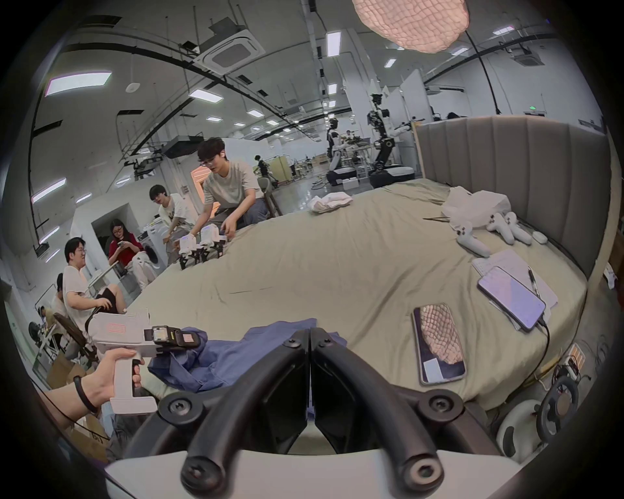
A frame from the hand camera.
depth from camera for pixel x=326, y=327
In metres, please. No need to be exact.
0.34 m
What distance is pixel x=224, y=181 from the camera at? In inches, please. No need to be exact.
48 in
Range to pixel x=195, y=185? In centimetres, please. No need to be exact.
652 cm
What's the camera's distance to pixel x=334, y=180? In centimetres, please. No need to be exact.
402 cm
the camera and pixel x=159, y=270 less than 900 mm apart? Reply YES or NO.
NO
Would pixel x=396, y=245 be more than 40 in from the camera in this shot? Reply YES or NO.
NO
